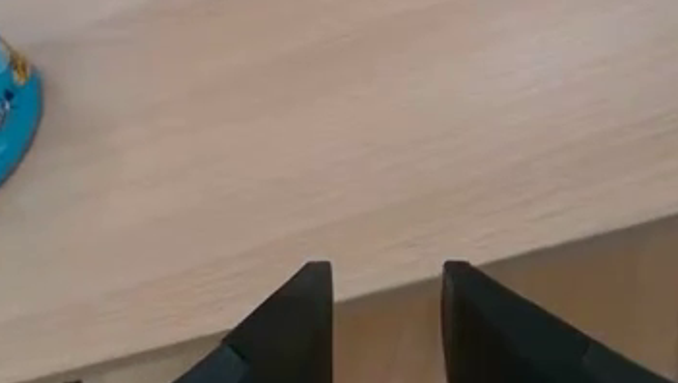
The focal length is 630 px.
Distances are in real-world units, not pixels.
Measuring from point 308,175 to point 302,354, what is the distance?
0.137 metres

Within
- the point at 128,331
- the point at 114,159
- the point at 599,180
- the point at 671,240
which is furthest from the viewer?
the point at 671,240

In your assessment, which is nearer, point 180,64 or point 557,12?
point 557,12

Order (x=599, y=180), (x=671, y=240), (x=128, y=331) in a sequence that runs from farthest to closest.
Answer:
(x=671, y=240), (x=128, y=331), (x=599, y=180)

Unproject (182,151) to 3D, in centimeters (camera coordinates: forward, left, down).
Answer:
(22.6, 5.7, -1.4)

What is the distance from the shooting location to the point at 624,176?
6.99 inches

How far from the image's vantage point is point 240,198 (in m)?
0.210

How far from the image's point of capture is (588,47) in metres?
0.199

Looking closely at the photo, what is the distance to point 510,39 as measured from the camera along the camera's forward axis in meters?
0.207

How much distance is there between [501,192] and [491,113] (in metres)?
0.027

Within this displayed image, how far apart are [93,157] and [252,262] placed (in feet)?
0.278

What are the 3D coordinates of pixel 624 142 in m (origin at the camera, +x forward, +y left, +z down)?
(0.182, -0.082, -0.014)

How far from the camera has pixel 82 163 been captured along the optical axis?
0.237m

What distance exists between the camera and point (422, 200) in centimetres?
19.2

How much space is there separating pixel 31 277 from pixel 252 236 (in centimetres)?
8.6

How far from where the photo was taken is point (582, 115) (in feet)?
0.620

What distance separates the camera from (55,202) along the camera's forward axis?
0.764ft

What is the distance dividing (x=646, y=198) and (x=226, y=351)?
14.2 centimetres

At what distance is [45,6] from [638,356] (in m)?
0.318

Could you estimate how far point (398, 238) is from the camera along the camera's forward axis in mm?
188

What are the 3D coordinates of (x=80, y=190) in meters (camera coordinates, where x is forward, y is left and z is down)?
(0.232, 0.097, 0.000)

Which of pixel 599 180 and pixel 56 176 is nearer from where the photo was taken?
pixel 599 180

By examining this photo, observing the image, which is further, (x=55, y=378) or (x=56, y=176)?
(x=56, y=176)
